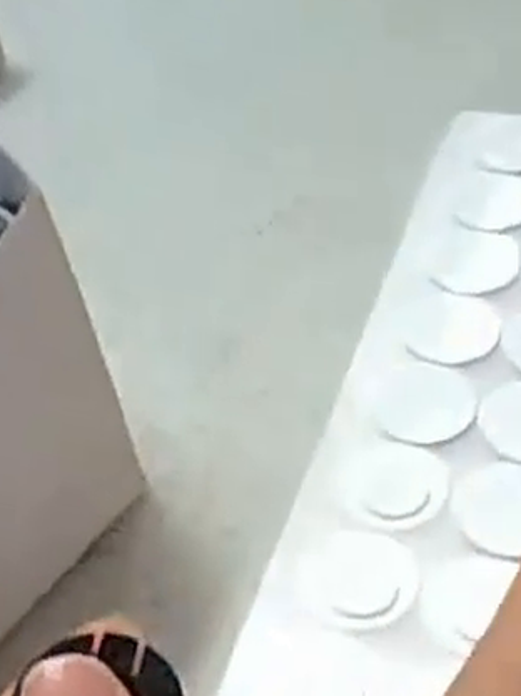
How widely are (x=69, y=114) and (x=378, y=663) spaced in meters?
0.375

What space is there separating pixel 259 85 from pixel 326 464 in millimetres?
283

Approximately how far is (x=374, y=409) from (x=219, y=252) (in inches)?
11.32

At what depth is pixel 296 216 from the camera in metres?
0.567

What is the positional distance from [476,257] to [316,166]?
0.225m

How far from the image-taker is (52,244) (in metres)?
0.265

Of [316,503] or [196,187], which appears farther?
[196,187]

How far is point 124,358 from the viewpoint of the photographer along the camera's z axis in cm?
58.4

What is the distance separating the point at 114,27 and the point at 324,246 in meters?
0.134

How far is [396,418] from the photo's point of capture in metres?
0.299

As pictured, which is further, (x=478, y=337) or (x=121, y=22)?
(x=121, y=22)

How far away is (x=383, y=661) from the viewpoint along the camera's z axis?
24.8 cm

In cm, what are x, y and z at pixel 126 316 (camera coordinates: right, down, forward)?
(-6.4, -1.5, 58.6)

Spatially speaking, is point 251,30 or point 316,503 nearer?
point 316,503

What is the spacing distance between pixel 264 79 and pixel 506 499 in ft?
1.002

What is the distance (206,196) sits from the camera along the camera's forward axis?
56.8 centimetres

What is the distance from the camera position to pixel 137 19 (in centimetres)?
54.7

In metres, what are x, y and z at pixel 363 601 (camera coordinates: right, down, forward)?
(0.023, 0.057, 0.261)

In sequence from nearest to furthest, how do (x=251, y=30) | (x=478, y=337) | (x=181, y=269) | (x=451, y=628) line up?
1. (x=451, y=628)
2. (x=478, y=337)
3. (x=251, y=30)
4. (x=181, y=269)

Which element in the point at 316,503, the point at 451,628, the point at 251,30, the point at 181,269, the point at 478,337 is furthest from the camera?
the point at 181,269

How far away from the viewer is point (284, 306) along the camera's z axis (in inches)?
22.95

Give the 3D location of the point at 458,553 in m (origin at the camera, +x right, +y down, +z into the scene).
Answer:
(0.045, 0.047, 0.267)

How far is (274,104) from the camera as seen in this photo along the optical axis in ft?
1.772
